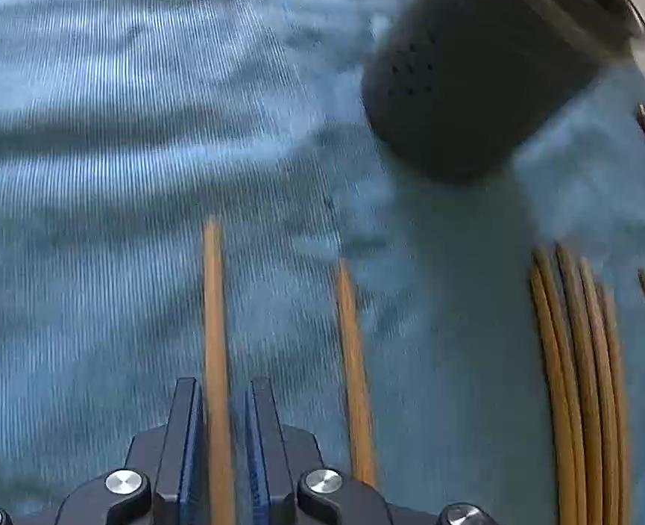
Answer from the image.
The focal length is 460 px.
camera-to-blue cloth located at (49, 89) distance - 144 mm.
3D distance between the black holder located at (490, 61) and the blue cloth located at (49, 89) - 158 mm.
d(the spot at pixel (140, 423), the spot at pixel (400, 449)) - 83 mm.
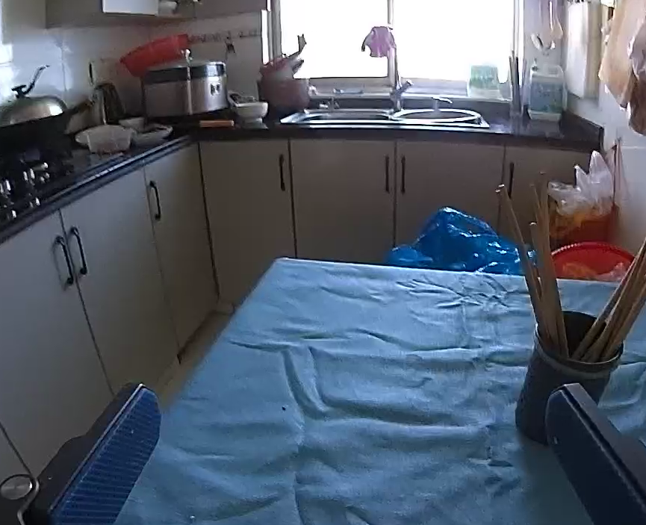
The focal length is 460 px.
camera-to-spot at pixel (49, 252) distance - 950 mm.
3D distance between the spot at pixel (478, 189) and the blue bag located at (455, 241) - 574 mm.
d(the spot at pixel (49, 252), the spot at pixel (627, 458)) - 1130 mm.
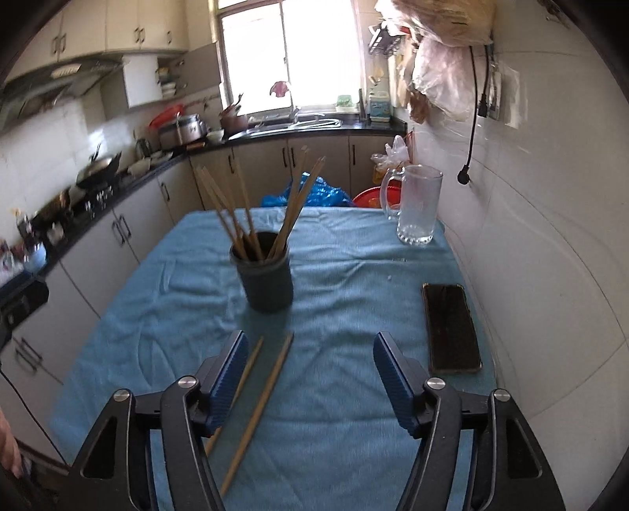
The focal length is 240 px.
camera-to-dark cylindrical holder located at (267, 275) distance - 314 mm.
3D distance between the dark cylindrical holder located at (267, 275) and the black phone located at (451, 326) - 273 mm.
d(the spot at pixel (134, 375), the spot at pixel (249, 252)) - 276 mm.
